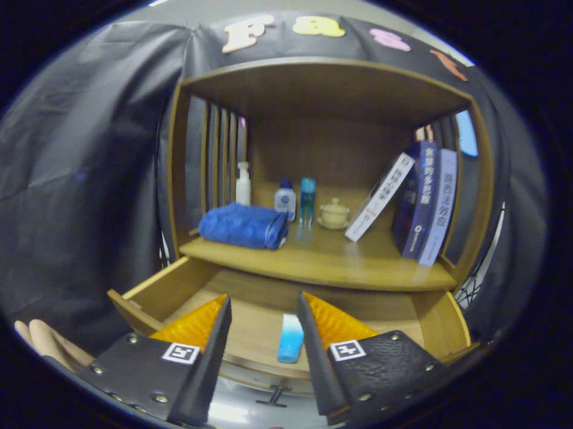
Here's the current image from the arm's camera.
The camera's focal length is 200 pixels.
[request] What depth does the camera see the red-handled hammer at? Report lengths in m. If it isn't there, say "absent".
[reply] absent
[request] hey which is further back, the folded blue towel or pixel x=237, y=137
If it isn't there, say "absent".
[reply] Pixel x=237, y=137
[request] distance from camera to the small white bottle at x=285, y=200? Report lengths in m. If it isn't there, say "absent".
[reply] 0.548 meters
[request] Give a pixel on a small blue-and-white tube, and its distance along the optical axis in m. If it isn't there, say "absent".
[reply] x=290, y=338, 0.239 meters
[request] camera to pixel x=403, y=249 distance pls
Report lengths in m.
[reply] 0.353 meters
